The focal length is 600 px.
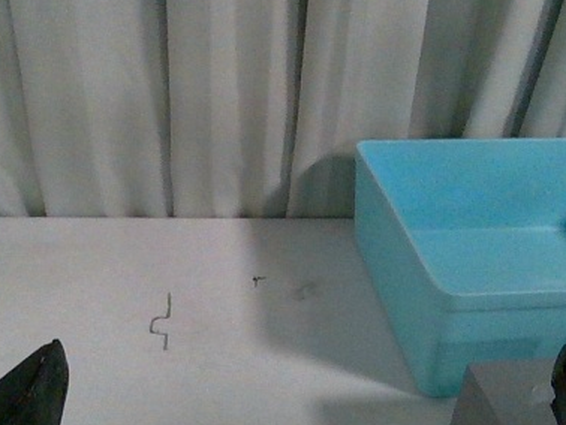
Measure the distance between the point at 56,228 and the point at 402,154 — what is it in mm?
354

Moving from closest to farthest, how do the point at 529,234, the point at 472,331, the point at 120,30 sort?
the point at 472,331
the point at 120,30
the point at 529,234

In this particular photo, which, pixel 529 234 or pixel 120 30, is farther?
pixel 529 234

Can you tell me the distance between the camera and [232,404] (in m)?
0.420

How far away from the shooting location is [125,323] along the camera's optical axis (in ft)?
1.593

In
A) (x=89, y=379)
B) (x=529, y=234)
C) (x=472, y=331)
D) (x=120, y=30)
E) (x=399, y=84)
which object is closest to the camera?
(x=472, y=331)

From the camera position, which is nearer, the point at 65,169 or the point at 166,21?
the point at 166,21

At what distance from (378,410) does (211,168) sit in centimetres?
28.9

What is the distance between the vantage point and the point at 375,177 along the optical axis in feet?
1.709

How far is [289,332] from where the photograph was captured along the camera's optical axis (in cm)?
49.0

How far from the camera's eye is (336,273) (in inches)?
22.14

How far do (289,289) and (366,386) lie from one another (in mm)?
125

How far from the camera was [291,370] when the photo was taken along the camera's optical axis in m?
0.453

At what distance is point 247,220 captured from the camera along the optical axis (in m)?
0.636

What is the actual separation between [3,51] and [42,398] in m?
0.510

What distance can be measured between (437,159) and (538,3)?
16.0cm

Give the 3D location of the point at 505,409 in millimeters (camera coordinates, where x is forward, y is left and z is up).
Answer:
(323, -118, -105)

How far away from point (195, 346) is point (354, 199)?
0.250 m

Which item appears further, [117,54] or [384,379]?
[117,54]

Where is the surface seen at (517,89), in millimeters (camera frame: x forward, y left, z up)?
(595, -226, 119)

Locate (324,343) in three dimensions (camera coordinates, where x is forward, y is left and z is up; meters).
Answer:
(0.482, -0.033, -0.105)

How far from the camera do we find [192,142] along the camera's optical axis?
577mm

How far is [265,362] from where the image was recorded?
1.501ft
